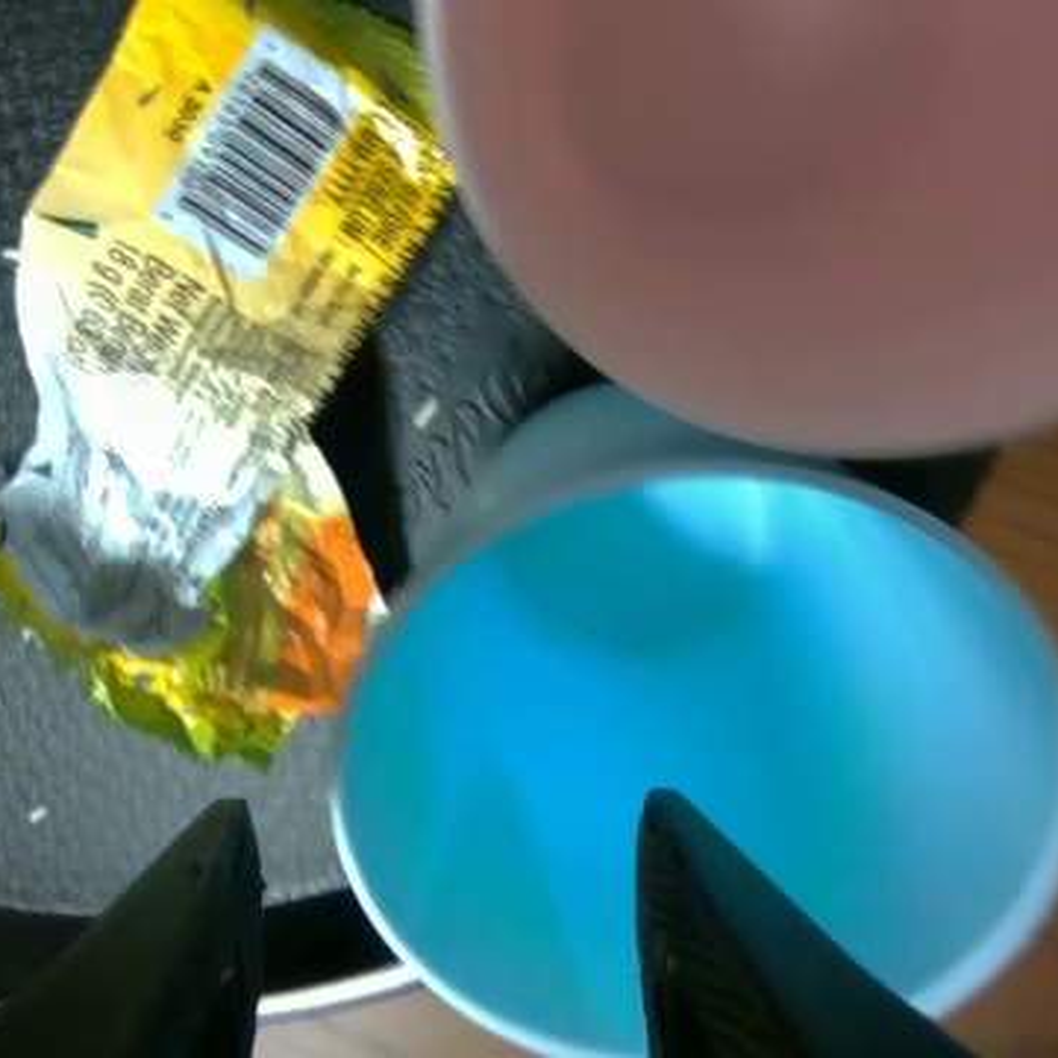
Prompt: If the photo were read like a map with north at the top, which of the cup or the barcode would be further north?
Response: the barcode

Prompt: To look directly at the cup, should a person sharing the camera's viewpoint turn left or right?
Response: right

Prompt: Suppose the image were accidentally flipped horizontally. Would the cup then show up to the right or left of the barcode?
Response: left

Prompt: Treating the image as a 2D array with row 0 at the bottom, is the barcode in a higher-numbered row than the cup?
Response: yes

